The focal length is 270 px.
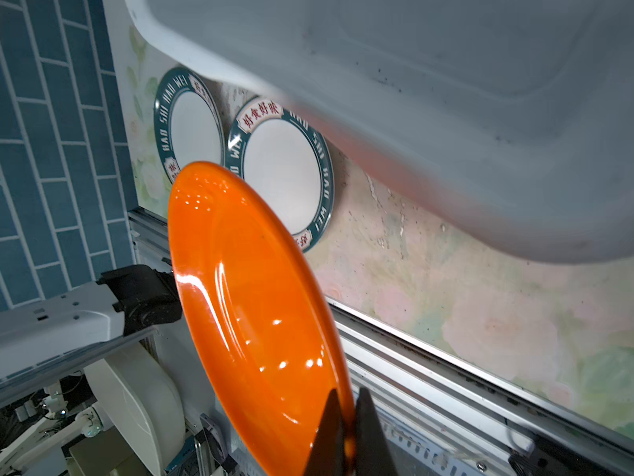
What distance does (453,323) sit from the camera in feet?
0.834

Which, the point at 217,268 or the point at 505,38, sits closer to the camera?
the point at 217,268

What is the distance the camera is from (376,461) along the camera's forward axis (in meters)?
0.060

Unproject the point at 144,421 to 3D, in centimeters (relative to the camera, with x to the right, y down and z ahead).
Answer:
(-43.0, 43.3, 70.9)

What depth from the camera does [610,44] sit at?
15.0 cm

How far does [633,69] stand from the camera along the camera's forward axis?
145mm

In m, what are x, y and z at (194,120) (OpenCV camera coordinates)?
(-0.178, -0.161, 0.426)

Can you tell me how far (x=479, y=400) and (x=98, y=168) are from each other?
30.08 inches

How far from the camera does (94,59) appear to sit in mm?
569

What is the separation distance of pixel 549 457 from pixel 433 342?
0.134 meters

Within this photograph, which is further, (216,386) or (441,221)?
(441,221)

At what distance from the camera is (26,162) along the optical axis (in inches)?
21.02

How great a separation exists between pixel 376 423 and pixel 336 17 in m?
0.301

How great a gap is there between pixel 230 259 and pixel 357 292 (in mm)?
204

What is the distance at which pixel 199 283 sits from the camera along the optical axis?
0.167 metres

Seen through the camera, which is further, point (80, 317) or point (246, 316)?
point (80, 317)

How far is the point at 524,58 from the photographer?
0.581 ft

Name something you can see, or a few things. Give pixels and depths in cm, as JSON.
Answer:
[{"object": "plastic bin", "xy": [494, 103], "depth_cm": 19.2}, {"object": "orange plate", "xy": [247, 296], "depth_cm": 14.6}]
